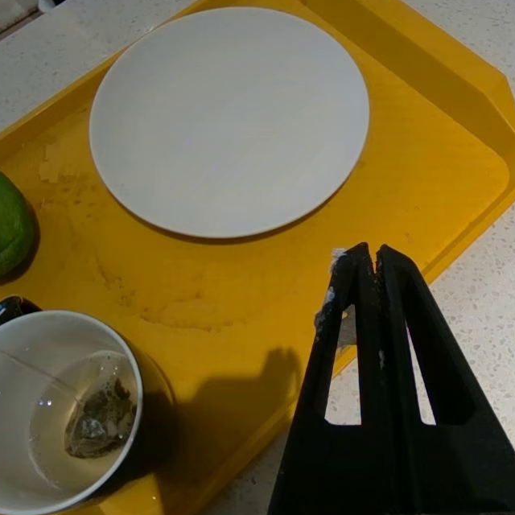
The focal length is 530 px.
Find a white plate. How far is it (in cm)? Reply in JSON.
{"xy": [228, 120], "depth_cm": 39.1}
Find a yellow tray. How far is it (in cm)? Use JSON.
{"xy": [453, 152], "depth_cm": 39.6}
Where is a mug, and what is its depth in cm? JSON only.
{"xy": [3, 473], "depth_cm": 24.3}
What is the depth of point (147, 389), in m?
0.254
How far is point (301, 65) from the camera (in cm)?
40.9
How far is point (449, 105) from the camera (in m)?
0.404
